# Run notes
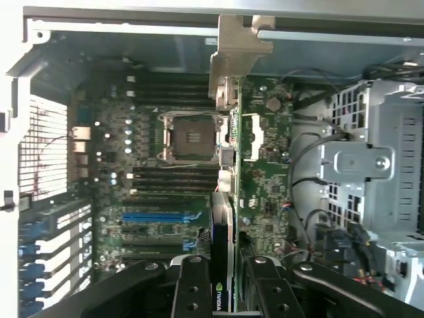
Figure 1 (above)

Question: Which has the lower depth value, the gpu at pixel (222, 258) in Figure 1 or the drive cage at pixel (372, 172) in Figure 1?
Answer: the gpu

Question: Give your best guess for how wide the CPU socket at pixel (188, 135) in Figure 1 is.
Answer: 7.9 cm

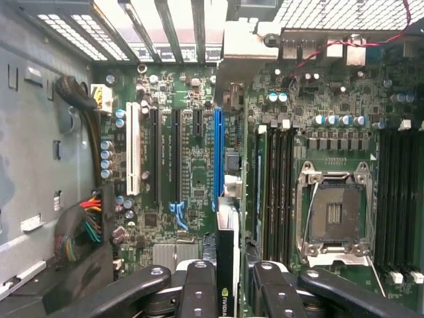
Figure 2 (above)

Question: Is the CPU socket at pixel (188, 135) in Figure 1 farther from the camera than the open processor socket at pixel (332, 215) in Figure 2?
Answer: yes

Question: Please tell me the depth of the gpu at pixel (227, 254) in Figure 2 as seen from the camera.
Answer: 11.9 cm

